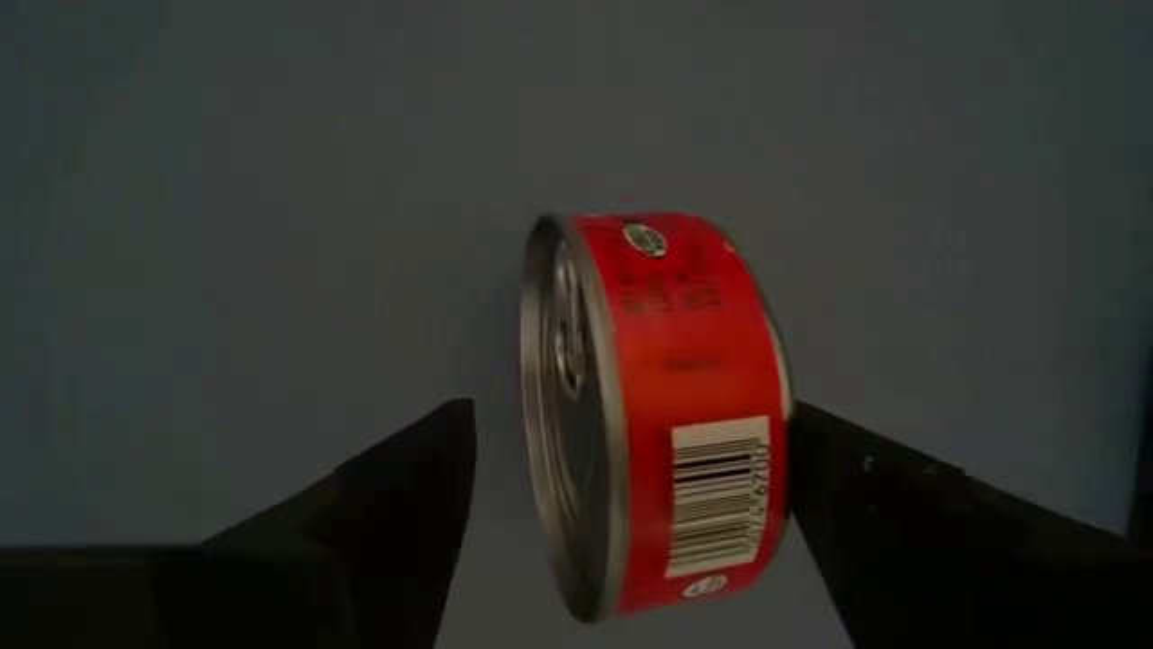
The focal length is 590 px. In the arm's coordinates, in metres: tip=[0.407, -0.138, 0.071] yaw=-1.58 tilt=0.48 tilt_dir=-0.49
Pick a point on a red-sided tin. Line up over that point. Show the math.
Red-sided tin: pixel (654, 375)
Spot straight below the gripper: (634, 431)
Error right in the picture: about -0.005 m (as if seen from straight overhead; perspective puts the point's pixel right of the landing spot)
Error up in the picture: about 0.011 m
Picture right, in the arm's axes = (cos(yaw), sin(yaw)) = (cos(-1.58), sin(-1.58)) = (-0.009, -1.000)
Picture up, in the arm's axes = (-sin(yaw), cos(yaw)) = (1.000, -0.009)
Move = error right * picture right + error up * picture up = -0.005 * (-0.009, -1.000) + 0.011 * (1.000, -0.009) = (0.011, 0.005) m
New position = tip + move = (0.407, -0.138) + (0.011, 0.005) = (0.418, -0.133) m
Length of the move = sqrt(0.011^2 + 0.005^2) = 0.012 m
Lined up already (within 0.02 m)? 0.012 < 0.02, so yes
